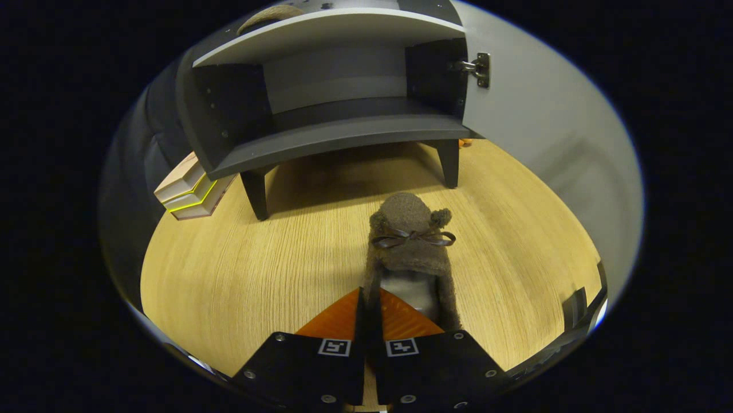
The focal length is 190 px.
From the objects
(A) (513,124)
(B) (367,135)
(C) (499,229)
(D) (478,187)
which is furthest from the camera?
(D) (478,187)

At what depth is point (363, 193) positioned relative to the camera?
294 mm

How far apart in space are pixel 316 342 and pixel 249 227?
0.266m

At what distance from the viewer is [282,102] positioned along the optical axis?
34.0cm

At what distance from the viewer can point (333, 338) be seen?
0.074 meters

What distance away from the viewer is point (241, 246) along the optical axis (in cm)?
23.6

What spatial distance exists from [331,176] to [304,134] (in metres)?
0.138

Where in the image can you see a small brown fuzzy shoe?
[412,246]

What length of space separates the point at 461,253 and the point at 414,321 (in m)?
0.147

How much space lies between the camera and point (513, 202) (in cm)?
25.5

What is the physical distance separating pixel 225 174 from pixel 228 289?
0.588 feet

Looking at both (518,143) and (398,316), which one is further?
(518,143)

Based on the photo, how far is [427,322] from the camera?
0.285 ft

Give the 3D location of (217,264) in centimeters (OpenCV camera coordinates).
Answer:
(-24.3, 9.2, 21.2)

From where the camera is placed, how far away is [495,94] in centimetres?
11.5

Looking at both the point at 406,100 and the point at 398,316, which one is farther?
the point at 406,100

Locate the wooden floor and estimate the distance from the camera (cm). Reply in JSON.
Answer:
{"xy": [240, 270], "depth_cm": 20.8}

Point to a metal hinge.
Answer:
(480, 69)

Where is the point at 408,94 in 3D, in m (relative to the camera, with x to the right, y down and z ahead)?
(0.093, -0.345, 0.374)

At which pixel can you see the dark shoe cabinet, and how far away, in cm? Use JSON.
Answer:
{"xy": [337, 141], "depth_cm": 17.7}

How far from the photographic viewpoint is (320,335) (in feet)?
0.251
